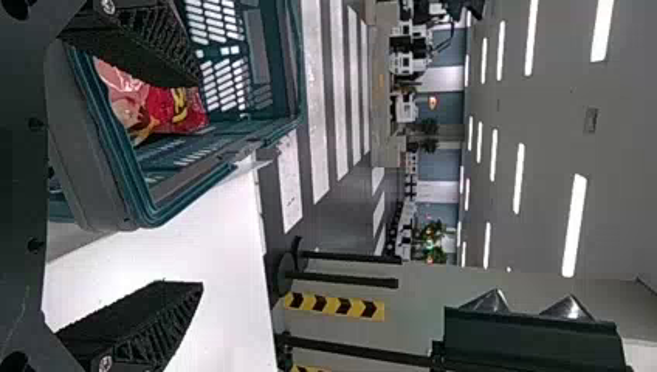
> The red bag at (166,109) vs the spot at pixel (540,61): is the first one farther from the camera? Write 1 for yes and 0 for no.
0
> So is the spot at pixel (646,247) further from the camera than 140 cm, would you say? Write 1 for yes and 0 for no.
1
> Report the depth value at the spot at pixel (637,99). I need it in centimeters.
267.0 cm
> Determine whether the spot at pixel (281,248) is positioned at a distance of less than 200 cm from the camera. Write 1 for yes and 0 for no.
0
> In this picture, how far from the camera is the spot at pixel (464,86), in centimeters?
1317.5 cm
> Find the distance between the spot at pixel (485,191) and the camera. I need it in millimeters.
8903 mm
